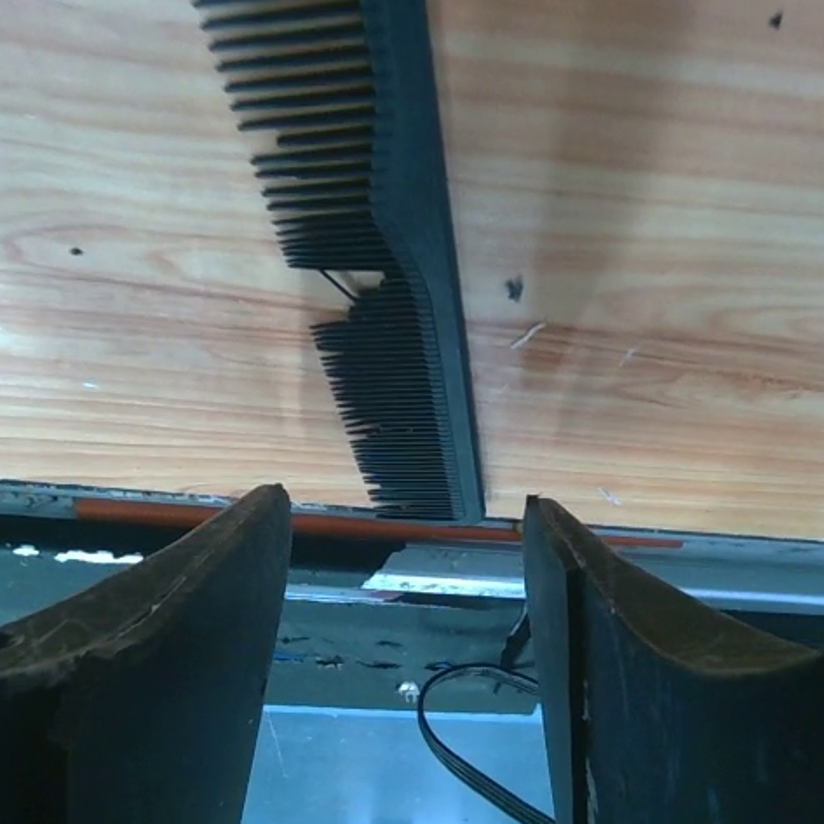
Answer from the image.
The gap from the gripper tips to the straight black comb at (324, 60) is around 8 cm.
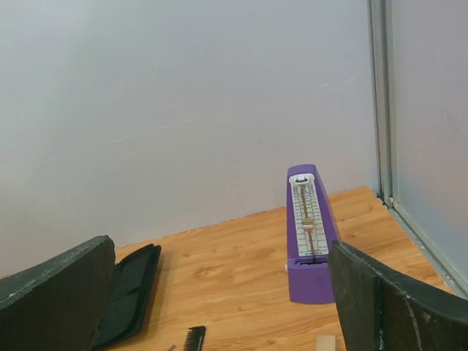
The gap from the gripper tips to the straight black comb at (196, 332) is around 45 cm.
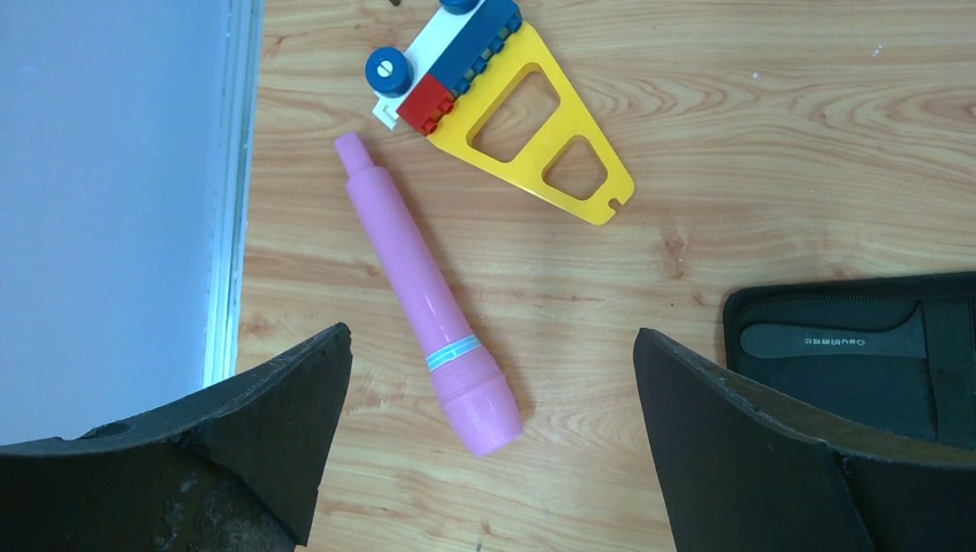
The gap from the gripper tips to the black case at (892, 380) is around 25 cm.
